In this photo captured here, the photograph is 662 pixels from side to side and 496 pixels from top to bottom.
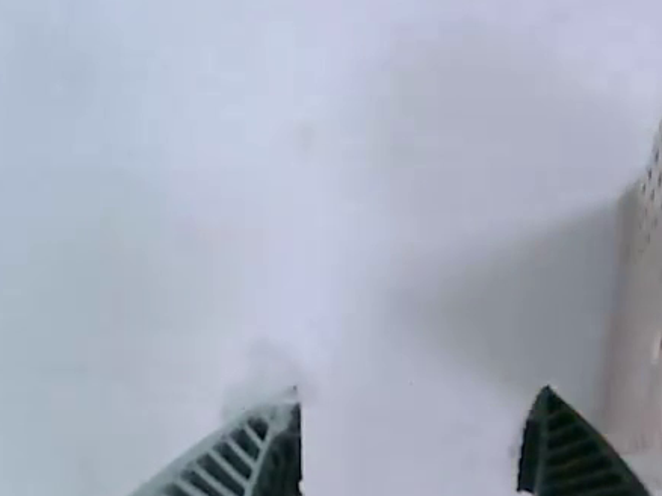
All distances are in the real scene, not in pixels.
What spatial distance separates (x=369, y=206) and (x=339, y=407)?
0.343ft

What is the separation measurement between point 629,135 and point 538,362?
0.383 ft

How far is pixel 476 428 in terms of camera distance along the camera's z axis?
1.019 feet

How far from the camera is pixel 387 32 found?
15.04 inches

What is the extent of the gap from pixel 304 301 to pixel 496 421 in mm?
113

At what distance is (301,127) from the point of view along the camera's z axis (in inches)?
15.03

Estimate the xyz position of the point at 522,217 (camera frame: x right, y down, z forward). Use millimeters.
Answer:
(93, -15, 332)

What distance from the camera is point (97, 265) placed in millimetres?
397

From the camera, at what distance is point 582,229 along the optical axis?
12.66 inches

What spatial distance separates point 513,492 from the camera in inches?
11.73

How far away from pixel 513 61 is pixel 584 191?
0.260 feet

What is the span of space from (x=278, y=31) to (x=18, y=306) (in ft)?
0.727

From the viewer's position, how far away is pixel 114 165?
1.355 ft

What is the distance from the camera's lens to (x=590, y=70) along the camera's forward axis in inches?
13.46

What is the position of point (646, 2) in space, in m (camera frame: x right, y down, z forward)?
(0.155, -0.120, 0.343)

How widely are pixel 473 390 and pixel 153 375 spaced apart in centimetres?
17.1

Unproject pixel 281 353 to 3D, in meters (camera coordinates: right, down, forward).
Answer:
(-0.025, 0.054, 0.349)

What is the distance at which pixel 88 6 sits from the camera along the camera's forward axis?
0.453m

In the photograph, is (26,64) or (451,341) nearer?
(451,341)
